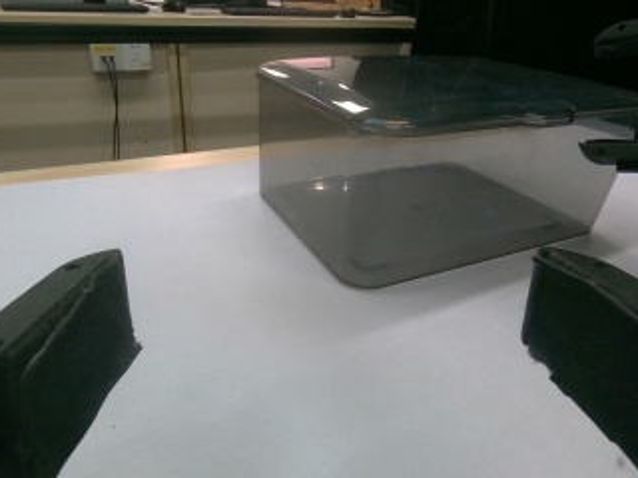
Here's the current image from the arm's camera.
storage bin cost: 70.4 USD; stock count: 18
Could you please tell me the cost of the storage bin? The storage bin costs 70.4 USD.
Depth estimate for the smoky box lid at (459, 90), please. Roughly 10.7 inches.
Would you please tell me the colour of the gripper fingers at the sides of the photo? Black
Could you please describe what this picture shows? A see-through, smoky grey box with a dark lid sits on a white surface between two black gripper fingers, with a wall socket and a cable in the background.
